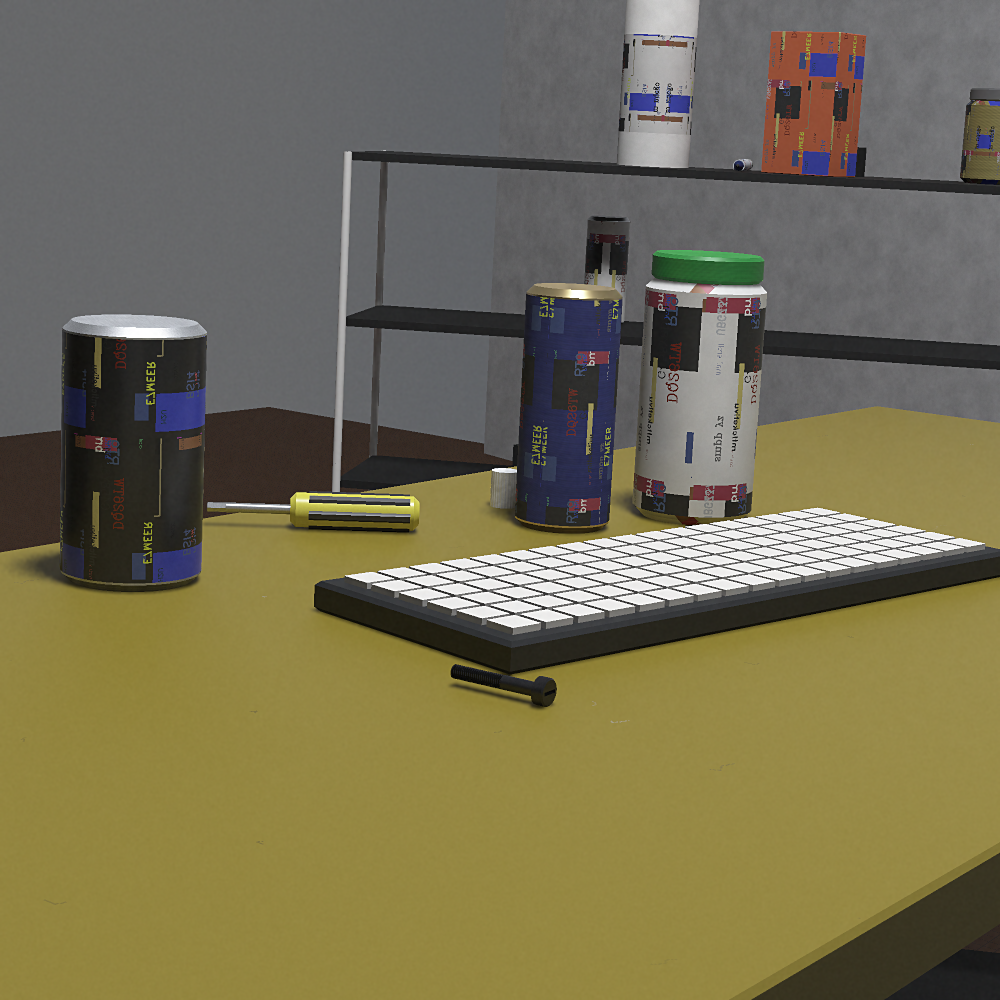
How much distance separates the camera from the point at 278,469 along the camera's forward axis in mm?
6096

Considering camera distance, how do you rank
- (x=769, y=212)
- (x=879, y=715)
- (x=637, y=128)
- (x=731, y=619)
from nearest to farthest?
(x=879, y=715)
(x=731, y=619)
(x=637, y=128)
(x=769, y=212)

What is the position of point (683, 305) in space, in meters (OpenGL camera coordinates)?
(0.103, 0.109, -1.144)

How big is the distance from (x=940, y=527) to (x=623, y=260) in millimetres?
1383

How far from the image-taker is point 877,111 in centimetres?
509.1

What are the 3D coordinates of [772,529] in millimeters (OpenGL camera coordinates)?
(144, -16, -1080)

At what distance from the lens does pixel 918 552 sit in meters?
1.038

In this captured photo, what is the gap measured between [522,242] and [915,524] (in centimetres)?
519.9

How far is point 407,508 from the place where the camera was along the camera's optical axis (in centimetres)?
110.0

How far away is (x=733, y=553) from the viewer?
1012 millimetres

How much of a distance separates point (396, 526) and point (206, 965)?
576 millimetres

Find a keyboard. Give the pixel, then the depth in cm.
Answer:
[652,586], 93.0 cm

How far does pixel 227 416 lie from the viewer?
23.266ft

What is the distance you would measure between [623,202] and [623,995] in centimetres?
549.3

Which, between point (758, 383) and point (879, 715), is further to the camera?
point (758, 383)

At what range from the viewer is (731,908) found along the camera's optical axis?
23.40 inches

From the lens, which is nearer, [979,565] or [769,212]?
[979,565]

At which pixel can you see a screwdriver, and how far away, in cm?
[339, 511], 109.6 cm

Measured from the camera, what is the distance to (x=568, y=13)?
6.076 meters
